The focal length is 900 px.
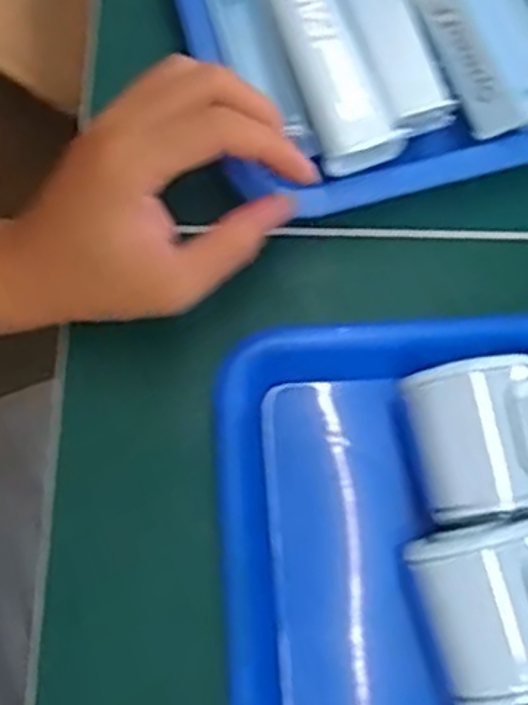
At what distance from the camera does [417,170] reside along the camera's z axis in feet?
1.348

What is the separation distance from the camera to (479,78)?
40.4cm

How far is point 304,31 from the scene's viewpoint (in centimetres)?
40.5

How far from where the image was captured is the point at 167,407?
1.560 feet

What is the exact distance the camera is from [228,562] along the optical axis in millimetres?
418

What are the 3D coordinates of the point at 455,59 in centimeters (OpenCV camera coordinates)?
(8.9, -13.6, 40.4)

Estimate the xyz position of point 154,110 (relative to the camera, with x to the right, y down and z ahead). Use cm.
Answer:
(-4.4, -9.8, 34.9)

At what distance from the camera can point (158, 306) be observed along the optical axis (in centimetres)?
37.3

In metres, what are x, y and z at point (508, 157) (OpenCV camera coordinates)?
(0.113, -0.092, 0.413)

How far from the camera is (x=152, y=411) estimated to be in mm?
476

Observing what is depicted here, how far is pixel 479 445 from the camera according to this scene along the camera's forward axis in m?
0.364

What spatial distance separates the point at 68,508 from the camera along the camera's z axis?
1.573 feet
